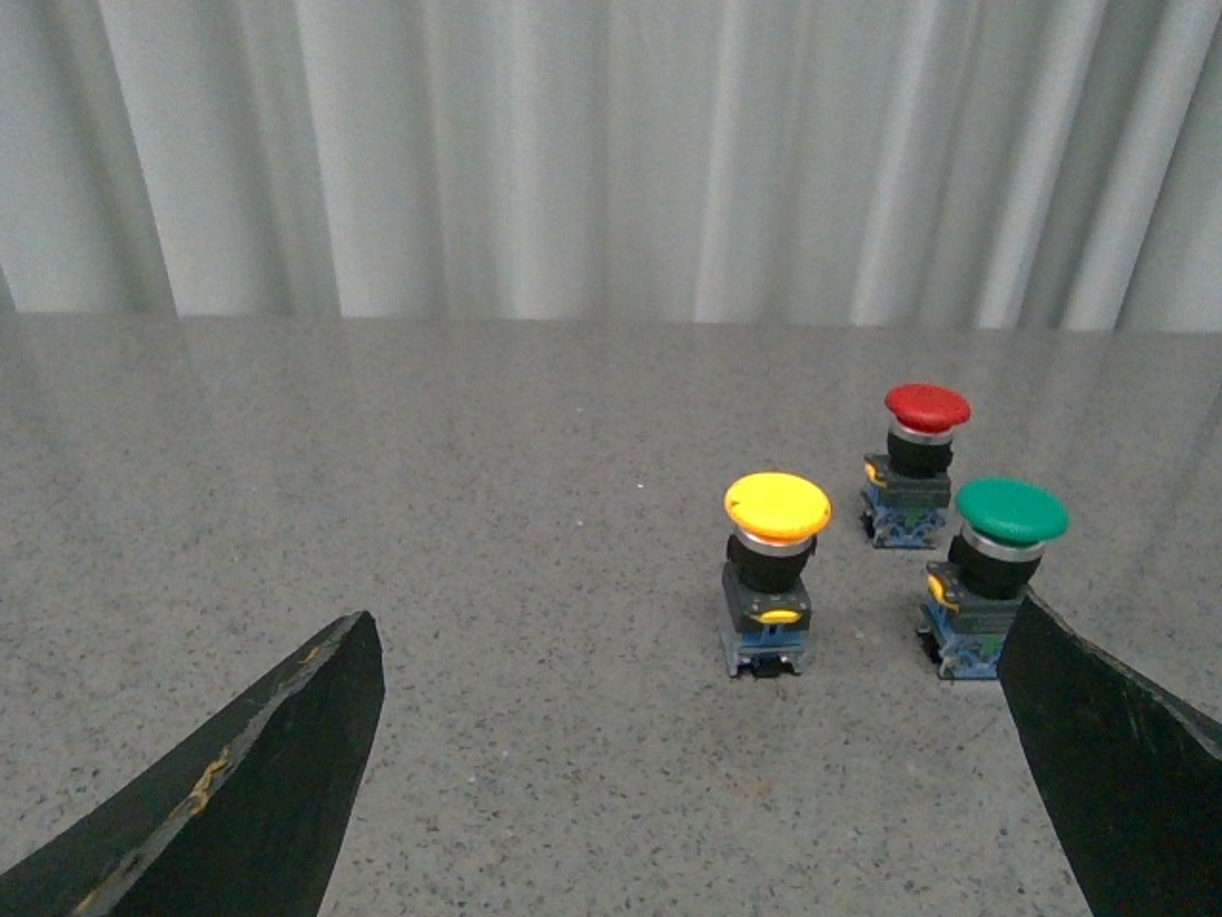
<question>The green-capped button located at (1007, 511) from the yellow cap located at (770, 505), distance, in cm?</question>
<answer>8.7 cm</answer>
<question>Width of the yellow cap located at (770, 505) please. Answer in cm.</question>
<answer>3.8 cm</answer>
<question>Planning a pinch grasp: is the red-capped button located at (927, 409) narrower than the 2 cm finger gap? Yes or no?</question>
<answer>No</answer>
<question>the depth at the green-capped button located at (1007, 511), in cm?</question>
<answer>27.8 cm</answer>
